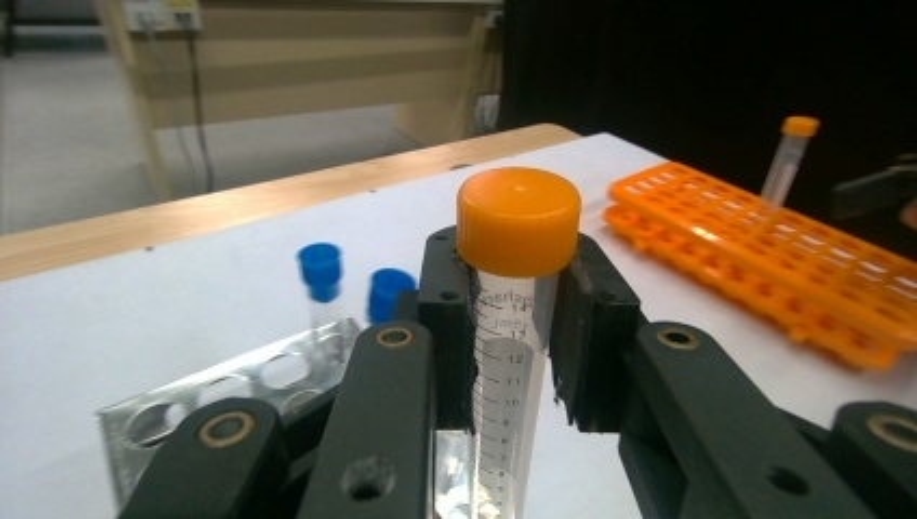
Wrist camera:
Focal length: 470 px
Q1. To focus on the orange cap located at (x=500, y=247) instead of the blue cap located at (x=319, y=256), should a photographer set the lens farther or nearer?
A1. nearer

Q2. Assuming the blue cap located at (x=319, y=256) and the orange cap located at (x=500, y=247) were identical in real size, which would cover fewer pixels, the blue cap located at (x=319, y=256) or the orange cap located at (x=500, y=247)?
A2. the blue cap

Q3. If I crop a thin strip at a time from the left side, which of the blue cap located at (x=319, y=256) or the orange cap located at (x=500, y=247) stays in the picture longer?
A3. the orange cap

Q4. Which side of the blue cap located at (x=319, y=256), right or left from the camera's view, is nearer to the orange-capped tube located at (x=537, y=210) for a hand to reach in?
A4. right

